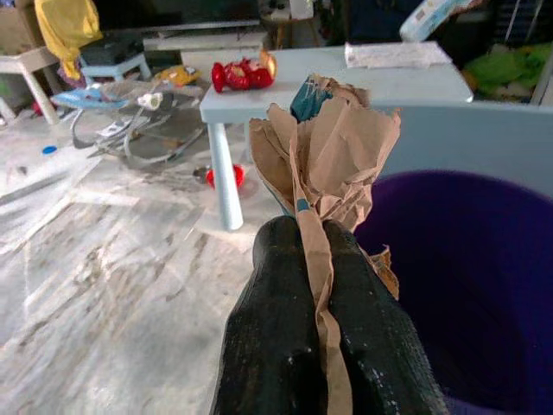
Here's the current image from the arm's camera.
Estimate how far from the lens the brown paper near <323, 156> is. Measure in centimetres.
10.5

Could you estimate how far pixel <125, 228> is from the camera in centimetres?
126.5

For this image, is pixel <374, 49> less than 150 cm away from the camera? Return a boolean.
true

is pixel <219, 282> nearer to camera compared to pixel <289, 248>
Return a boolean.
false

What's the length of the vector from the brown paper near <323, 156> to pixel <246, 60> in centimetres?
97.3

What's the depth of pixel <133, 258> in this frame in centimetres?
115.6

Guess how far pixel <61, 291> is from the lens. Measure in centimetres.
107.3

From the camera's point of view, is pixel <246, 60> more than 200 cm away? Return a boolean.
false

